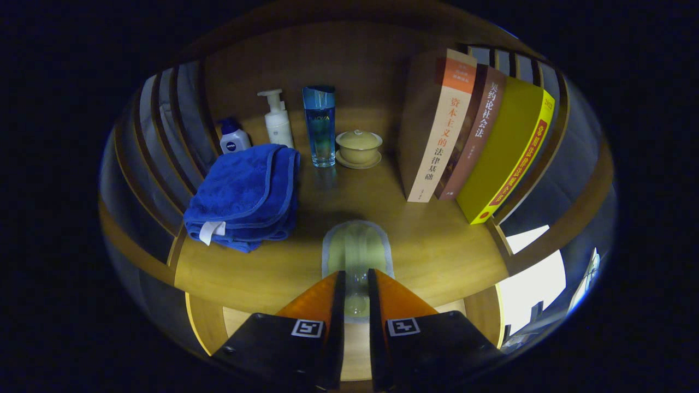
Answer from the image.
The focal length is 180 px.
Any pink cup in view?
No.
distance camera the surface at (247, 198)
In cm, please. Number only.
19.9
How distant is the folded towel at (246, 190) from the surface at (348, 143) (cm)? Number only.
19.0
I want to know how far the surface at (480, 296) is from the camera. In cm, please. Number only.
17.2
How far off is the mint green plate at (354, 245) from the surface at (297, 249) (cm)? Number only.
Can't see any mint green plate.
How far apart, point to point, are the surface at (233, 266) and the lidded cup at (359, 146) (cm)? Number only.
29.5
